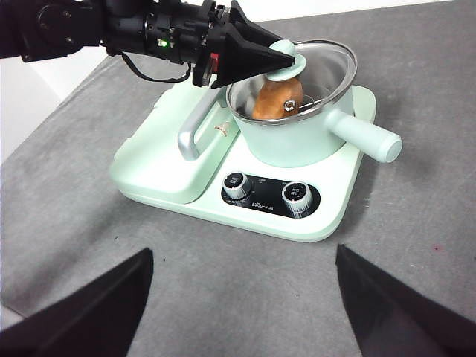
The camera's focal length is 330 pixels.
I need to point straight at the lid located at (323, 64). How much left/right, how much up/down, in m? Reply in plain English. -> For the TCP to aim directly at the lid located at (323, 64), the required in-plane correction is 0.099 metres right and 0.052 metres up.
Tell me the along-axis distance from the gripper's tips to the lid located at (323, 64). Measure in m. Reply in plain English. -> Projected onto the approach axis, the distance from the fingertips to the lid located at (323, 64) comes to 0.337 metres.
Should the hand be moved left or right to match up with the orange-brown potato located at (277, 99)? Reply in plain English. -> Relative to the gripper, the orange-brown potato located at (277, 99) is on the right.
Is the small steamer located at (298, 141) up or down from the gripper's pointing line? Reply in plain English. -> In gripper coordinates, pointing straight at the small steamer located at (298, 141) requires the gripper to move down.
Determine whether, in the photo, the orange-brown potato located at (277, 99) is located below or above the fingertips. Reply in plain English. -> In the photo, the orange-brown potato located at (277, 99) is above the fingertips.
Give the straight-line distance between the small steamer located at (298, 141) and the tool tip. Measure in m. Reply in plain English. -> The distance from the fingertips to the small steamer located at (298, 141) is 0.288 metres.
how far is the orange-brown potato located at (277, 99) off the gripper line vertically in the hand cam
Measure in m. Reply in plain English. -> In the gripper's frame, the orange-brown potato located at (277, 99) sits relative to its pointing line, up or down, at 0.014 metres up.
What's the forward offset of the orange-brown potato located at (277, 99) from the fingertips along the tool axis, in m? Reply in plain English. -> Depth-wise, along the approach, the orange-brown potato located at (277, 99) lies in front of the fingers by 0.305 metres.
